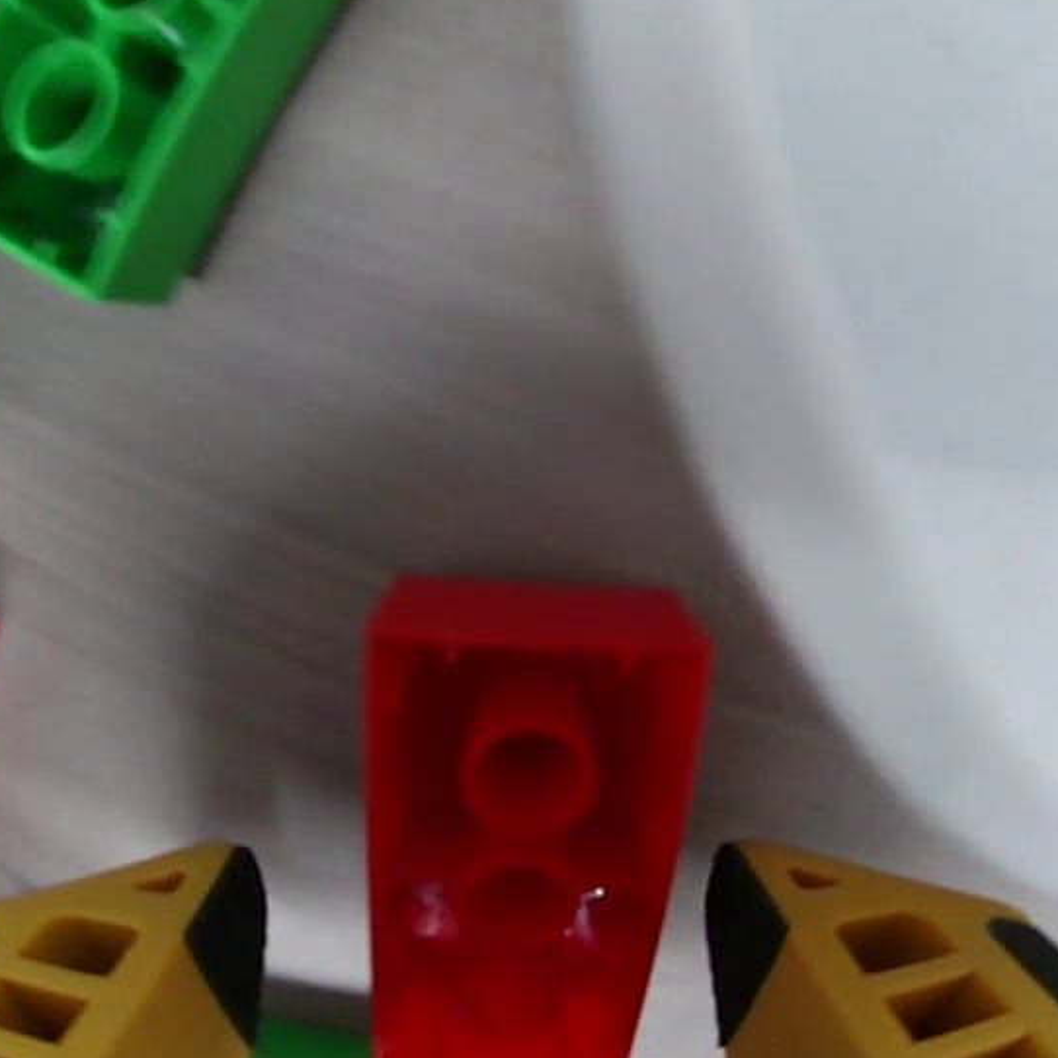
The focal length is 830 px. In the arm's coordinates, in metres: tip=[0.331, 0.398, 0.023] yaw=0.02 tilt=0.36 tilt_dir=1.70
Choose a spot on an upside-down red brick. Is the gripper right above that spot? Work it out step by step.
Upside-down red brick: pixel (537, 795)
Where the gripper would land: (522, 888)
Gap right in the image: about 0.002 m
Gap up in the image: about 0.020 m
Image right, in the arm's axes = (cos(yaw), sin(yaw)) = (cos(0.02), sin(0.02)) = (1.000, 0.020)
Image up, in the arm's axes = (-sin(yaw), cos(yaw)) = (-0.020, 1.000)
Move = gap right * image right + gap up * image up = 0.002 * (1.000, 0.020) + 0.020 * (-0.020, 1.000) = (0.002, 0.020) m
New position = tip + move = (0.331, 0.398) + (0.002, 0.020) = (0.333, 0.418) m
Distance to move = sqrt(0.002^2 + 0.020^2) = 0.02010 m
Lined up (within 0.02 m)? 0.02010 >= 0.02, so no
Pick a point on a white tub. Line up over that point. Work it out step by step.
White tub: pixel (992, 366)
Where the gripper would land: (522, 888)
Gap right in the image: about 0.057 m
Gap up in the image: about 0.062 m
Image right, in the arm's axes = (cos(yaw), sin(yaw)) = (cos(0.02), sin(0.02)) = (1.000, 0.020)
Image up, in the arm's axes = (-sin(yaw), cos(yaw)) = (-0.020, 1.000)
Move = gap right * image right + gap up * image up = 0.057 * (1.000, 0.020) + 0.062 * (-0.020, 1.000) = (0.056, 0.063) m
New position = tip + move = (0.331, 0.398) + (0.056, 0.063) = (0.387, 0.461) m
Distance to move = sqrt(0.056^2 + 0.063^2) = 0.084 m
Lined up already (within 0.02 m)? 0.084 >= 0.02, so no
